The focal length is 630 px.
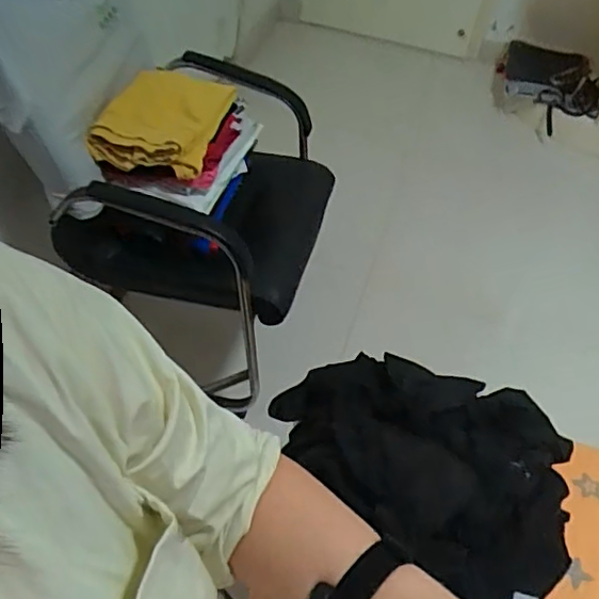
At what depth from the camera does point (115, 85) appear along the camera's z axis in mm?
1318

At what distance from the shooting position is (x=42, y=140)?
1164mm

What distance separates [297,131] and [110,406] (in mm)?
1334

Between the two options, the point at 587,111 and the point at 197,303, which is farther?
the point at 587,111

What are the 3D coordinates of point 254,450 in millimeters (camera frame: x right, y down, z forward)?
(-29, 98, 406)

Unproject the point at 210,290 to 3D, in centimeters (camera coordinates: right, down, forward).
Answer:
(-19.1, -1.9, 134.6)

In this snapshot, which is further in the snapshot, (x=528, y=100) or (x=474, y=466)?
(x=528, y=100)

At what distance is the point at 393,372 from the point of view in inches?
39.42

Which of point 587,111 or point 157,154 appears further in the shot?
point 587,111

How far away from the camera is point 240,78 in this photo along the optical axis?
1.499 metres

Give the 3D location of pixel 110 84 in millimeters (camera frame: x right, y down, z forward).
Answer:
(-397, -450, 1313)

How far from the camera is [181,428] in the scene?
35.3 centimetres

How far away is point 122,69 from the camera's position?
132.1 cm

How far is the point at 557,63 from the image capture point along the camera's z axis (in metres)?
2.333

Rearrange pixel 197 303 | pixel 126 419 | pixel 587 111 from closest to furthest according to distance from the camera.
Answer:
pixel 126 419 < pixel 197 303 < pixel 587 111

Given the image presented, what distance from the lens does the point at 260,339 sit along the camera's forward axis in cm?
147.2

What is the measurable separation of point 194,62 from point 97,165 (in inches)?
15.26

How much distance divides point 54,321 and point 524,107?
2.326 m

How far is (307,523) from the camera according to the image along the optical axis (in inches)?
16.17

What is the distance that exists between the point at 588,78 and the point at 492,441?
1792 millimetres

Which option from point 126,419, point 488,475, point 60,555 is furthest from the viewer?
point 488,475

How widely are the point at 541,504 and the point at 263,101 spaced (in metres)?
1.058

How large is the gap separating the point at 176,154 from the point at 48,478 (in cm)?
104.1
